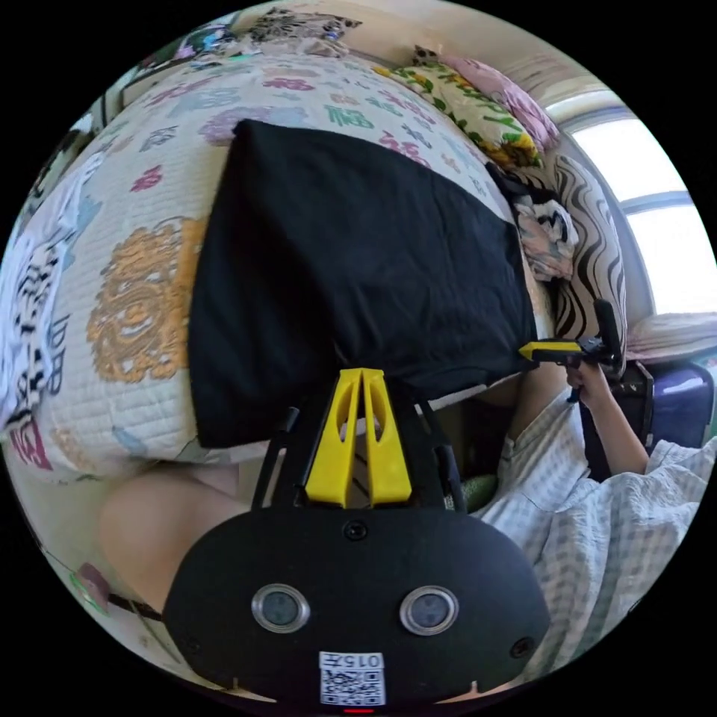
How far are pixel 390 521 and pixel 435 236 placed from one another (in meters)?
0.392

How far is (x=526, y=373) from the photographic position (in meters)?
0.563

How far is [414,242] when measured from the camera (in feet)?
0.938

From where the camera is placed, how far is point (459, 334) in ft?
1.049

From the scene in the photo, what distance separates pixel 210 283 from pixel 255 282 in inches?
1.86

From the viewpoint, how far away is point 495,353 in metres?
0.368

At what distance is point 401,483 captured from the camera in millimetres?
63

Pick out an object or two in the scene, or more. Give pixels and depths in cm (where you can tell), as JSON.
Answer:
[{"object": "patterned quilted bedspread", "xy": [141, 246]}, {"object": "black cotton t-shirt", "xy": [350, 261], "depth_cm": 22.5}]

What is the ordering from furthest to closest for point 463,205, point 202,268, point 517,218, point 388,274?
point 517,218
point 463,205
point 388,274
point 202,268

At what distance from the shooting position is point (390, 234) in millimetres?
264

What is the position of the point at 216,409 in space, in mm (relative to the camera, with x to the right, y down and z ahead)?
(-137, 42, 168)

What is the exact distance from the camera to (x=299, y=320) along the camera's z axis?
20.5cm

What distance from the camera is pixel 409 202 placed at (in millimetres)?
288

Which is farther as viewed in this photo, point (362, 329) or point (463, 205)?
point (463, 205)

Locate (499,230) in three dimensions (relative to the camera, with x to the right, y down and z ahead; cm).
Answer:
(36.9, -36.3, 42.2)

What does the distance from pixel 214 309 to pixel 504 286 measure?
1.775 feet

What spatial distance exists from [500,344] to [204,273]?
0.493 m

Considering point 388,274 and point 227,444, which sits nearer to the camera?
point 227,444
